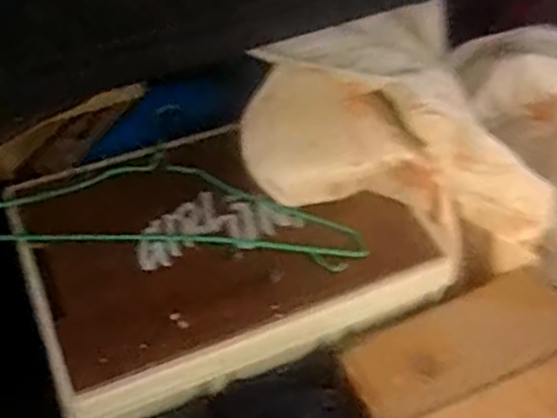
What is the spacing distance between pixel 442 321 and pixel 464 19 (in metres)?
0.446

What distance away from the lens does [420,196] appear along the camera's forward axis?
0.755m

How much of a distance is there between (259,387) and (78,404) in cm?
18.4

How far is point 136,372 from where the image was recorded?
62.9 cm

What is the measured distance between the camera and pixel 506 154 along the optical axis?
72.7cm

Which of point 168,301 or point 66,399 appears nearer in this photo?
point 66,399

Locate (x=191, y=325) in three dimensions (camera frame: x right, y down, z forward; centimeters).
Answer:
(-8.4, 11.2, 66.4)

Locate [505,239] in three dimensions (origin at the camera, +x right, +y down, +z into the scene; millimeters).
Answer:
(259, 35, 777)

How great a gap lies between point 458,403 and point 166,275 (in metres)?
0.320

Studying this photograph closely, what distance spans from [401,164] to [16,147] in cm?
42.0

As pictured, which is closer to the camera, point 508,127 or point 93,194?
point 93,194

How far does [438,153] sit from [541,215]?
5.63 inches

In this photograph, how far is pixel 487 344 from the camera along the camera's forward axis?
0.714 meters

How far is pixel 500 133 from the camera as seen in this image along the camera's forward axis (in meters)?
0.869

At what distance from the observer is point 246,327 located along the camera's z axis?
66.7 centimetres

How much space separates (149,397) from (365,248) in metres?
0.265

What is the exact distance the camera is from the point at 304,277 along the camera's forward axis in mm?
699

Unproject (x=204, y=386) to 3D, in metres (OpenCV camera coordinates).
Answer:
(-0.076, 0.182, 0.701)

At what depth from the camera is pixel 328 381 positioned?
687mm

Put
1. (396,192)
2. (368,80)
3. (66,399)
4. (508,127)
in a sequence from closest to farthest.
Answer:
(66,399)
(368,80)
(396,192)
(508,127)

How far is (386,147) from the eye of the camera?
70.2 centimetres

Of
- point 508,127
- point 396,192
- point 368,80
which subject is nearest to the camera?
point 368,80

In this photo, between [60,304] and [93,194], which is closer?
[60,304]
